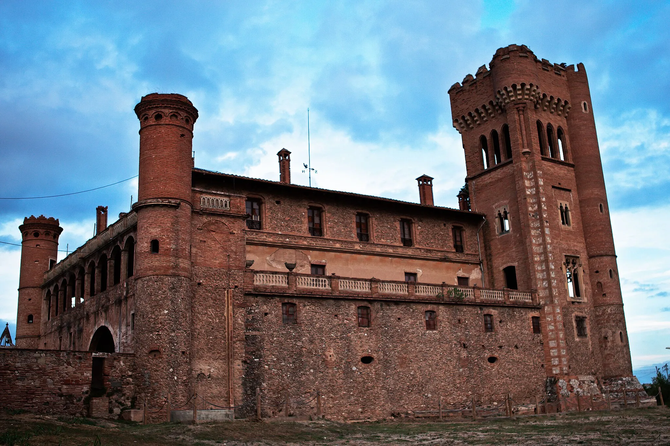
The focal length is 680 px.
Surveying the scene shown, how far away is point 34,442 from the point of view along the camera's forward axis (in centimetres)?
1619

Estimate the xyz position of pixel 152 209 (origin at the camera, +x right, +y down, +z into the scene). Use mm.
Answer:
(-7370, -541, 27469)

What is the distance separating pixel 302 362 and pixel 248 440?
8.06m

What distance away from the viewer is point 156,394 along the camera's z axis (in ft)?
82.2

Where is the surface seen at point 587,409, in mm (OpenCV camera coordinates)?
(13151, 9704, 35438)

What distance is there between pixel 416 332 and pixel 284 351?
730cm

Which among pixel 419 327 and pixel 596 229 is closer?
pixel 419 327

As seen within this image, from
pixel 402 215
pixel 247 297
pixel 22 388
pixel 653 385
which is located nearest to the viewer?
pixel 22 388

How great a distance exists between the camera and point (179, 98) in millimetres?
29078

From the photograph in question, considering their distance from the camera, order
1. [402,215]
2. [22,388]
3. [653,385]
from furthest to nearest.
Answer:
[653,385] > [402,215] > [22,388]

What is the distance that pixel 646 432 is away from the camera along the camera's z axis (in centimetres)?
2152

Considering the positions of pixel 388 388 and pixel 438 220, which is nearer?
pixel 388 388

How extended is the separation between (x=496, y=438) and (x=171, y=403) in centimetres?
1176

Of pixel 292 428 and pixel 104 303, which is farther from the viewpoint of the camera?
pixel 104 303

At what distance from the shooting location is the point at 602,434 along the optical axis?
2158 cm

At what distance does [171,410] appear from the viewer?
24906 mm

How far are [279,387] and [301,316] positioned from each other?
323 centimetres

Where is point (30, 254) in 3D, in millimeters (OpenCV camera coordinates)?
(-17978, 1855, 40219)

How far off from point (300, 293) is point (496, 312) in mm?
11645

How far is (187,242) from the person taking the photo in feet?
90.7

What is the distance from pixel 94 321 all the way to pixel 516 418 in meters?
19.7

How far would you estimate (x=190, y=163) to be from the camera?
29062mm

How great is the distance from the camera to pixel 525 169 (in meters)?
39.2
